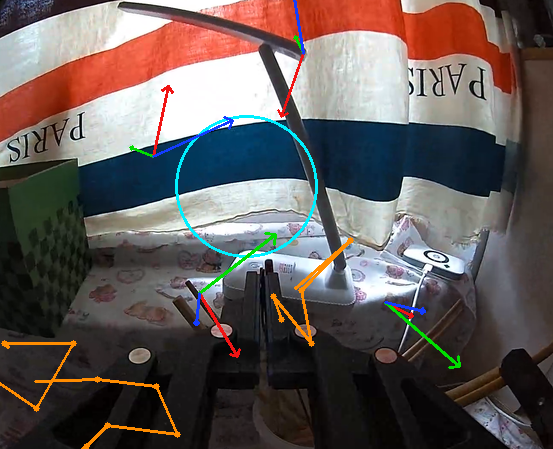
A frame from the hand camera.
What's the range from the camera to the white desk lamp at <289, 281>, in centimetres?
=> 25.0 cm.
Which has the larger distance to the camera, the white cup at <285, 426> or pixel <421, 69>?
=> Pixel <421, 69>.
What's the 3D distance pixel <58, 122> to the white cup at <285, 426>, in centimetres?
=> 40.3 cm.
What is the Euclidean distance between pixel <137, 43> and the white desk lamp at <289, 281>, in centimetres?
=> 31.6 cm.
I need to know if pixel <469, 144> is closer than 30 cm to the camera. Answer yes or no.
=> Yes.
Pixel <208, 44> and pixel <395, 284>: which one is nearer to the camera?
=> Pixel <208, 44>.
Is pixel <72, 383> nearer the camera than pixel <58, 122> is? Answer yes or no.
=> Yes.
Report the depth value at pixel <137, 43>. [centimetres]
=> 21.5 cm.
